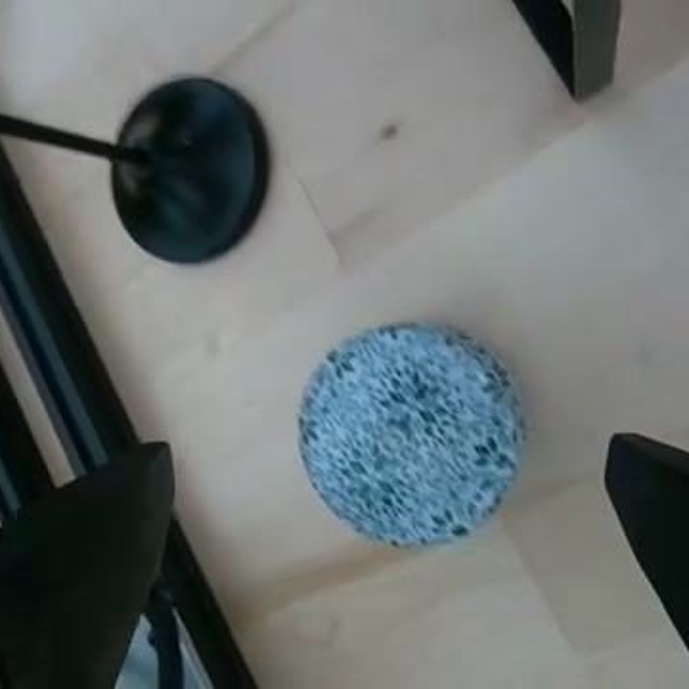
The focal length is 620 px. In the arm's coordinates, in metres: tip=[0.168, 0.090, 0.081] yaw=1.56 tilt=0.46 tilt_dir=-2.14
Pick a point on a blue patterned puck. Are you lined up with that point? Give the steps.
Blue patterned puck: at (410, 435)
Spot straight below the gripper: (463, 392)
Gap right in the image ~ -0.015 m
Gap up in the image ~ -0.013 m
Image right, in the arm's axes = (cos(yaw), sin(yaw)) = (cos(1.56), sin(1.56)) = (0.011, 1.000)
Image up, in the arm's axes = (-sin(yaw), cos(yaw)) = (-1.000, 0.011)
Move = gap right * image right + gap up * image up = -0.015 * (0.011, 1.000) + (-0.013) * (-1.000, 0.011) = (0.013, -0.015) m
Goal = tip + move = (0.168, 0.090) + (0.013, -0.015) = (0.181, 0.075) m
Length of the move = sqrt(0.013**2 + (-0.015)**2) = 0.01985 m
Lined up (within 0.02 m)? 0.01985 < 0.02, so yes
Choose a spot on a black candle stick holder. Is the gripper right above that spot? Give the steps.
Black candle stick holder: at (190, 169)
Spot straight below the gripper: (463, 392)
Gap right in the image ~ -0.111 m
Gap up in the image ~ 0.074 m
Image right, in the arm's axes = (cos(yaw), sin(yaw)) = (cos(1.56), sin(1.56)) = (0.011, 1.000)
Image up, in the arm's axes = (-sin(yaw), cos(yaw)) = (-1.000, 0.011)
Move = gap right * image right + gap up * image up = -0.111 * (0.011, 1.000) + 0.074 * (-1.000, 0.011) = (-0.075, -0.110) m
Goal = tip + move = (0.168, 0.090) + (-0.075, -0.110) = (0.093, -0.020) m
Length of the move = sqrt((-0.075)**2 + (-0.110)**2) = 0.133 m
Lined up (within 0.02 m)? 0.133 >= 0.02, so no
